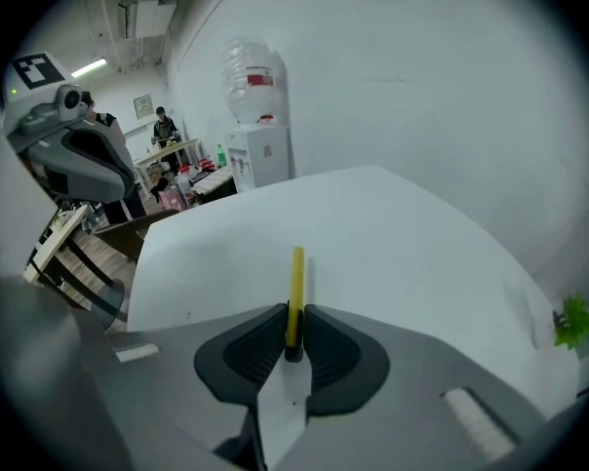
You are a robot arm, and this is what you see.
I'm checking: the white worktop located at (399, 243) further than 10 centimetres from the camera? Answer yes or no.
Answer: Yes
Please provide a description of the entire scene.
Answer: A gripper with dark jaws holds a slim yellow object over a white table in an indoor room. A water dispenser with a large clear bottle stands by the pale wall, and a green plant is visible at the right edge. In the background on the left, there are people, tables and assorted items, with another piece of robotic equipment nearer to the camera.
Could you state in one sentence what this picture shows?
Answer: The picture shows a wide-angle view of a gripper holding a thin yellow item above a white table, with a water dispenser and a cluttered workspace beyond.
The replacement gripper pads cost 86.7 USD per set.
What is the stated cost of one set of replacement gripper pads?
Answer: 86.7 USD
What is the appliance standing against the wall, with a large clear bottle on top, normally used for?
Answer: Dispensing drinking water
